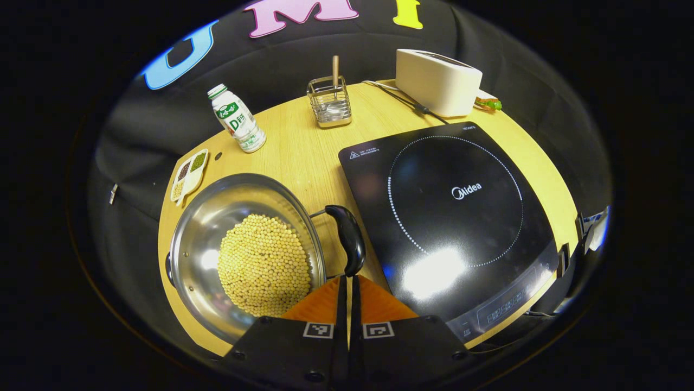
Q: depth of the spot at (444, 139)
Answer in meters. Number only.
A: 0.211
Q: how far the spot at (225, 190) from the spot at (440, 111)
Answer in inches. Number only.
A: 17.2
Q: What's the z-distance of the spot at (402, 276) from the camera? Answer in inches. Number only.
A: 5.6
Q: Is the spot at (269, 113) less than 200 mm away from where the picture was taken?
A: No
